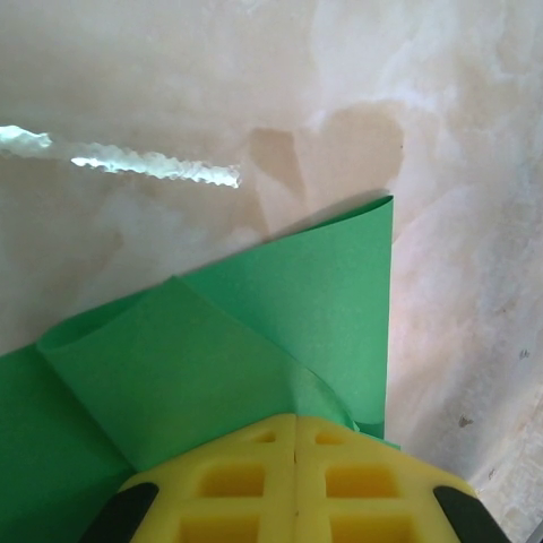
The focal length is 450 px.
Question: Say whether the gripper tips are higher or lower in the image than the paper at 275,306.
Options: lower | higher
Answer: lower

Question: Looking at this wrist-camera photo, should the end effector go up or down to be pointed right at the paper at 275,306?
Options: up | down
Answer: up

